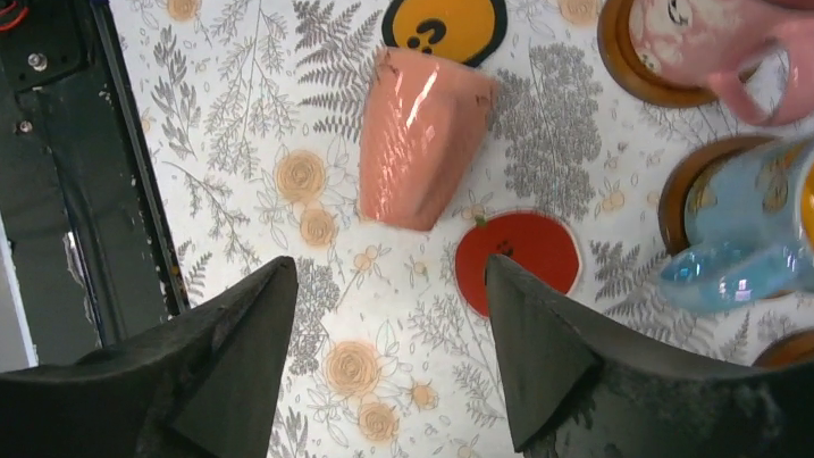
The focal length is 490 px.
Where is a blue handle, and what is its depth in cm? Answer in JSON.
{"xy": [727, 273], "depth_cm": 23.1}
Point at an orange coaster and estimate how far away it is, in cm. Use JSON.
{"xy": [670, 96], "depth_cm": 33.0}
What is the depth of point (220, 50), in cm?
38.9
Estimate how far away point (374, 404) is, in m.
0.354
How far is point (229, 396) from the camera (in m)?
0.089
